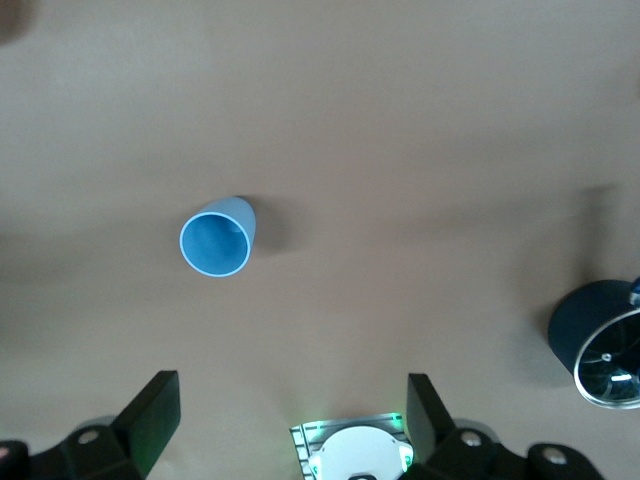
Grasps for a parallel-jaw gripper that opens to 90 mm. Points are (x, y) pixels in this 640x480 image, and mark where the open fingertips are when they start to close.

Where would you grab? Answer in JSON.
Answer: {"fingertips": [[186, 215], [254, 255]]}

